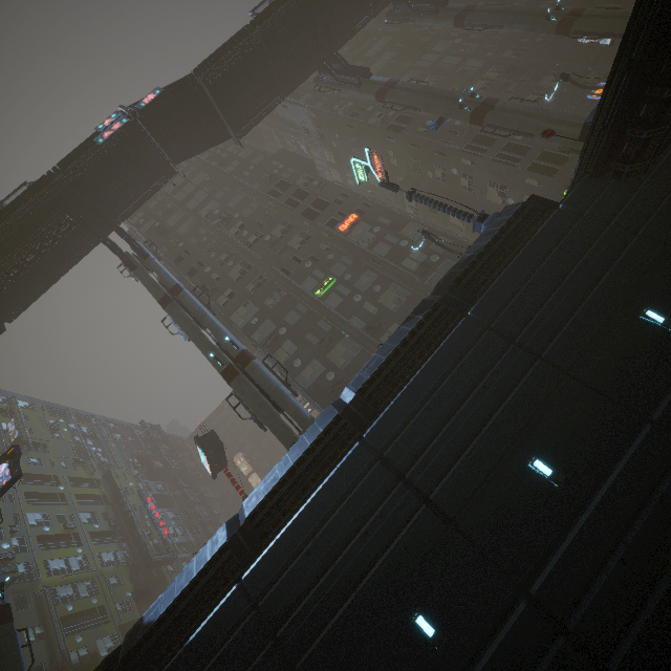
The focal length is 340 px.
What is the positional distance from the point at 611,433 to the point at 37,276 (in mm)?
37373

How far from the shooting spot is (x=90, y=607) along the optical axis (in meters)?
33.4

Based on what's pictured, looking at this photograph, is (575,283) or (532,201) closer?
(575,283)

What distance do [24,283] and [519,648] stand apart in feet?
121

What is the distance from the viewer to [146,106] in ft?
85.4

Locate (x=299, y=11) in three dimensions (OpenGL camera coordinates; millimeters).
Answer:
(-2938, 26356, -27250)

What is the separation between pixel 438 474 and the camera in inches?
413

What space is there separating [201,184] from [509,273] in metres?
42.1

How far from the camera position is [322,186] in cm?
3528

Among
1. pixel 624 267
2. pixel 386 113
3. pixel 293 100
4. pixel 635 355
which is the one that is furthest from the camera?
pixel 293 100

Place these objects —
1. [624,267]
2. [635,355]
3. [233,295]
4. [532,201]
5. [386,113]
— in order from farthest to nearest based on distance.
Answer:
[386,113], [233,295], [532,201], [624,267], [635,355]

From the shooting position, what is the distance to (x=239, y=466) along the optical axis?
75.9 metres

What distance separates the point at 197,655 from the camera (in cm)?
1029

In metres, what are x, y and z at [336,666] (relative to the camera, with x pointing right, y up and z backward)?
(0.01, -9.09, -9.22)

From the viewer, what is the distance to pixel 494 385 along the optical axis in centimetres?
1116

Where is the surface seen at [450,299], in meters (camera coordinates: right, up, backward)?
(4.62, 1.45, -13.49)

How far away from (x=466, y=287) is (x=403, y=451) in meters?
7.12

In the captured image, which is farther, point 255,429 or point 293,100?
point 255,429

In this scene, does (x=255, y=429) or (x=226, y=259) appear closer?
(x=226, y=259)

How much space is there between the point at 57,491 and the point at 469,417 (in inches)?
2059

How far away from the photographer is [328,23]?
29.4 meters

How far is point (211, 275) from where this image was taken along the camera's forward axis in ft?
107

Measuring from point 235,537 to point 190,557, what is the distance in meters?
49.2
